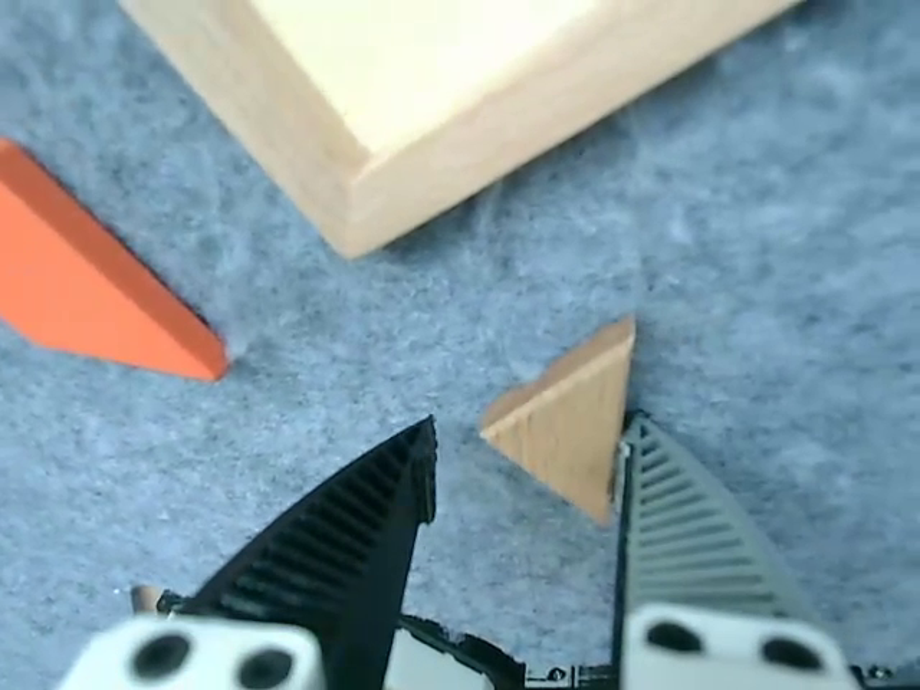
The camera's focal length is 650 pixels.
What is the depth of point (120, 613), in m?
0.197
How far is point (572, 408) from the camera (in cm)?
10.7
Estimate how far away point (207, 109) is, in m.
0.093
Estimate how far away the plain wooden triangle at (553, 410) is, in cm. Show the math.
True span ≈ 2.3 cm
Edge pixels: (495, 402), (622, 420)
Span in pixels = sqrt((622 - 495)^2 + (420 - 402)^2) = 128 px
Depth = focal length * true span / span in pixels = 650 * 2.3 / 128 = 11.7 cm
